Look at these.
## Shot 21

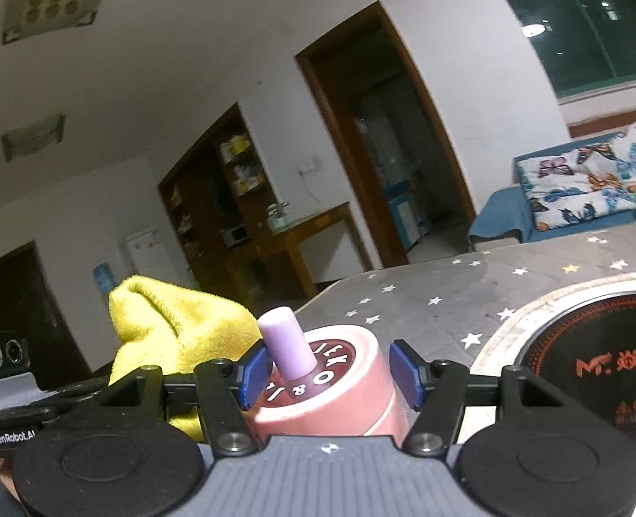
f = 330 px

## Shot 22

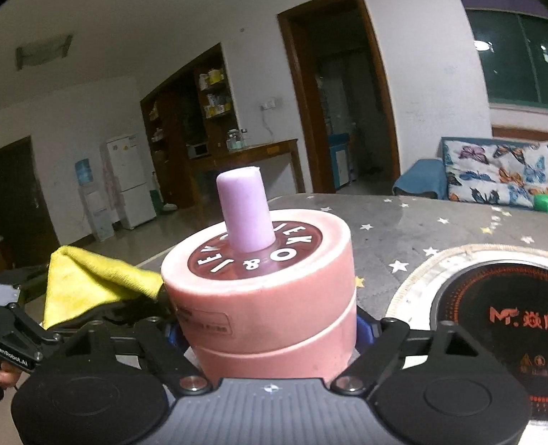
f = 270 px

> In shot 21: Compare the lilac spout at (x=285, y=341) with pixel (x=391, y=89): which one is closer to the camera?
the lilac spout at (x=285, y=341)
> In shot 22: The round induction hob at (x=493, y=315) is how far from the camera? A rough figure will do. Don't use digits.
nineteen centimetres
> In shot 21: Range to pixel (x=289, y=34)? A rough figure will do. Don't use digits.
two hundred thirty-six centimetres
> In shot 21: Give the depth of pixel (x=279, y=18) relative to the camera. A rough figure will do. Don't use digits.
two hundred thirty-four centimetres
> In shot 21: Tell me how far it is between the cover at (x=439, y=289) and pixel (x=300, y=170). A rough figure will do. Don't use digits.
two hundred fifty-one centimetres
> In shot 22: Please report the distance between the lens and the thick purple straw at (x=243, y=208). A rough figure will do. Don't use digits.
nine centimetres
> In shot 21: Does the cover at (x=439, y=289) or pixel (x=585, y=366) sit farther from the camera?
the cover at (x=439, y=289)
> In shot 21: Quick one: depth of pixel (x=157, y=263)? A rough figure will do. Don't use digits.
three hundred eighty-five centimetres
